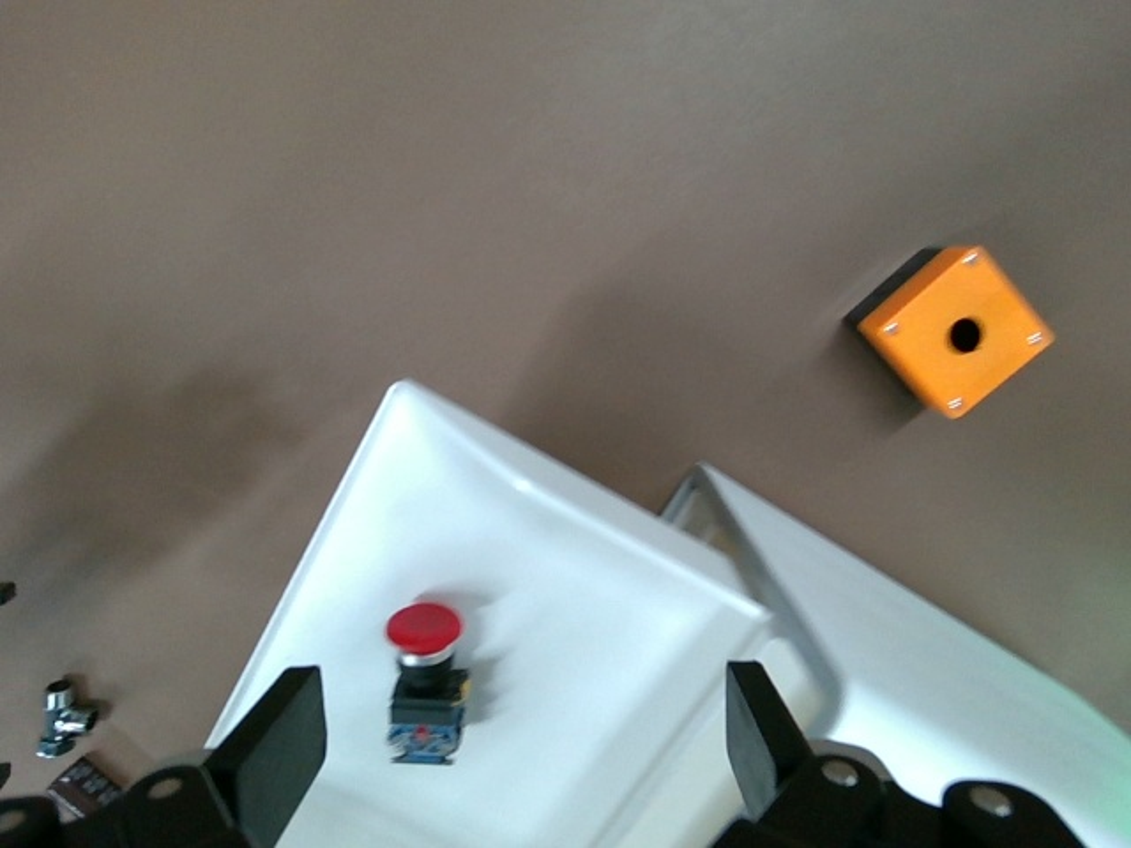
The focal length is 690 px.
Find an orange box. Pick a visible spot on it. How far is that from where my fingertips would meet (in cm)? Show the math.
Where the fingertips would meet: at (524, 675), depth: about 16.4 cm
Orange box: at (948, 318), depth: about 40.6 cm
Ahead = object depth - fingertip depth = 40.6 - 16.4 = 24.2 cm
Right of the fingertips: about 23.7 cm
Down from the fingertips: about -12.4 cm
Distance = sqrt(ahead^2 + right^2 + down^2) = sqrt(24.2^2 + 23.7^2 + (-12.4)^2) = 36.1 cm
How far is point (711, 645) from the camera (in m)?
0.336
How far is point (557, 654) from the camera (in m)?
0.370
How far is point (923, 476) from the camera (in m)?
0.495
